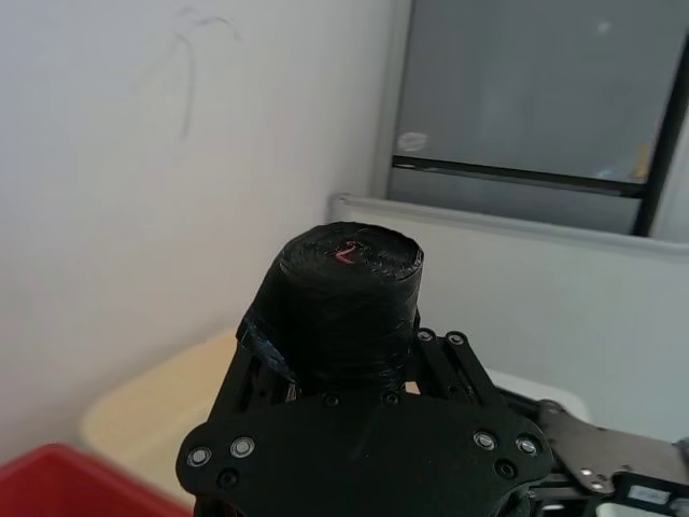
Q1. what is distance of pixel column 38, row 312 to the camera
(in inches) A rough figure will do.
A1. 14 in

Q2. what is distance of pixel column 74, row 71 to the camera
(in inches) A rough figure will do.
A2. 14 in

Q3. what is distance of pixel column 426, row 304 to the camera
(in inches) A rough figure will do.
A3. 36 in

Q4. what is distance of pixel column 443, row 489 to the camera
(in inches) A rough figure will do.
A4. 4 in

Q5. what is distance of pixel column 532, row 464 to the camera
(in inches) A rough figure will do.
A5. 4 in

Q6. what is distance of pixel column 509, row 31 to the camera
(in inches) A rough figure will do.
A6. 42 in

